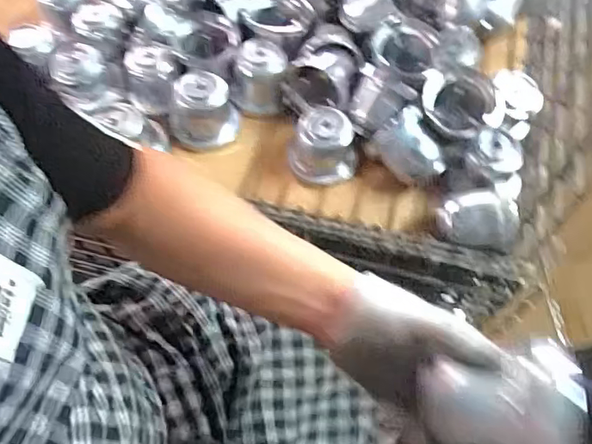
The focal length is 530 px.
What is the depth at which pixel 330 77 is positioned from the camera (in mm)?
688

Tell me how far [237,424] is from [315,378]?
96mm

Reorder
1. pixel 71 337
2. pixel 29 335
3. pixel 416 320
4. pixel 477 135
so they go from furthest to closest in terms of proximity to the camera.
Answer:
pixel 477 135
pixel 416 320
pixel 71 337
pixel 29 335

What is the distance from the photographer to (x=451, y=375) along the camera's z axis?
343 millimetres

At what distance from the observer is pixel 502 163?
2.104ft

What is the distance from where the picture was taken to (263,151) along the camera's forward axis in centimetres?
73.7

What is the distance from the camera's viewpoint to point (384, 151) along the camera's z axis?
0.683 meters

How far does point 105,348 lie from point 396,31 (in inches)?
21.12

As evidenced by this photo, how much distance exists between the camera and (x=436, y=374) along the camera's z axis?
34.9cm

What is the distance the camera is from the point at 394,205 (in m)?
0.713

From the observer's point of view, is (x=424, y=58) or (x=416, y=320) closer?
(x=416, y=320)

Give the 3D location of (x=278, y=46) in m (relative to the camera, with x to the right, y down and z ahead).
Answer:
(-0.024, -0.235, 0.715)

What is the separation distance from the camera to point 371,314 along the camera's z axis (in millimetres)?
377

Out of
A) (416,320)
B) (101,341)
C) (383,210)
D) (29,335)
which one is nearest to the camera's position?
(29,335)

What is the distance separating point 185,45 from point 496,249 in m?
0.504

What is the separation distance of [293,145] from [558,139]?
12.82 inches

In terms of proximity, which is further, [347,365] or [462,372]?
[347,365]

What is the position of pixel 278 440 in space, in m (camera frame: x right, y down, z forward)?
(-0.018, 0.219, 0.531)

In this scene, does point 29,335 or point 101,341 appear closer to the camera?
point 29,335

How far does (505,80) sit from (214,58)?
38.4 centimetres

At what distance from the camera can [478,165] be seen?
655mm

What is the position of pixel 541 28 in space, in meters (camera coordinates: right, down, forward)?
(0.358, -0.281, 0.775)

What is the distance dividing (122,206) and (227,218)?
8.2 cm
